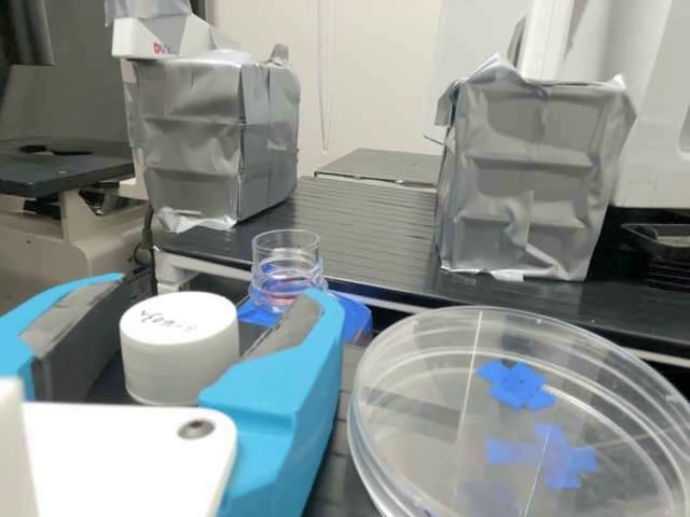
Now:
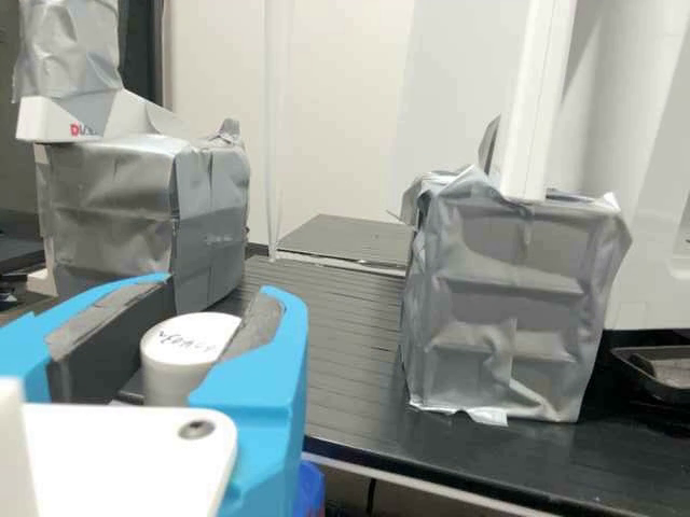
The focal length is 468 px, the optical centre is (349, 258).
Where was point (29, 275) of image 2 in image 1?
[121, 182]
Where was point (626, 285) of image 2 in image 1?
[636, 166]
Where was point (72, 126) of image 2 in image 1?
[155, 45]
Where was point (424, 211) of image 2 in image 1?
[455, 102]
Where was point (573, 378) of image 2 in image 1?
[582, 242]
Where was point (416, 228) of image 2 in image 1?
[449, 125]
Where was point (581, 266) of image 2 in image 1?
[591, 141]
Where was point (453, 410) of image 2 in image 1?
[477, 271]
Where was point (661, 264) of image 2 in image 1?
[669, 146]
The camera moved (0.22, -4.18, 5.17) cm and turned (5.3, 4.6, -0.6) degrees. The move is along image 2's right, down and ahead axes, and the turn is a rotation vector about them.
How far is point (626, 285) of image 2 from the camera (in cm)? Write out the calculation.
In image 1: (636, 166)
Lens distortion: small
With the camera's turn undone = (636, 166) rotated by (-5.3, -4.6, 0.6) degrees = (584, 216)
Shift in y = 216 − 285 = -69 px
Pixels from centre = 216 − 258 = -42 px
Depth = (focal length × move down − pixels from centre × move ahead) / shift = (468 × (-4.18) − (-42) × 5.17) / (-69) = (-1956.24 − (-217.14)) / (-69) = -1739.1 / (-69) = 25.2 cm
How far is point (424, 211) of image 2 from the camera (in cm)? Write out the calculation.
In image 1: (455, 102)
Lens distortion: small
With the camera's turn undone = (455, 102) rotated by (-5.3, -4.6, 0.6) degrees = (415, 152)
Shift in y = 152 − 211 = -59 px
Pixels from centre = 152 − 258 = -106 px
Depth = (focal length × move down − pixels from centre × move ahead) / shift = (468 × (-4.18) − (-106) × 5.17) / (-59) = (-1956.24 − (-548.02)) / (-59) = -1408.22 / (-59) = 23.9 cm
